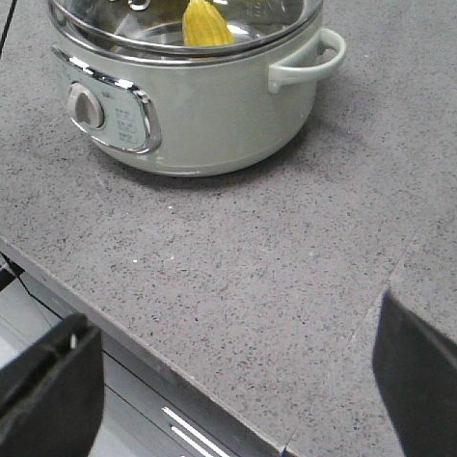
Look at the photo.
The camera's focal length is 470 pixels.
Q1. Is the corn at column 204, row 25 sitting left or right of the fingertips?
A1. left

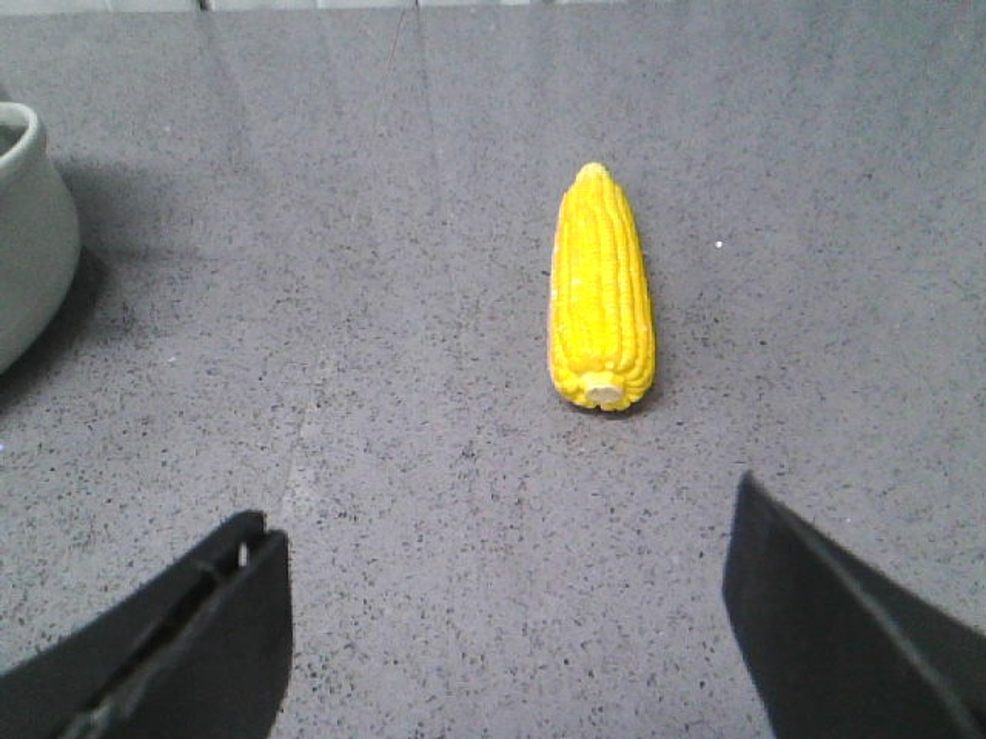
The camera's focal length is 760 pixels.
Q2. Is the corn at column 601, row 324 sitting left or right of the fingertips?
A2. right

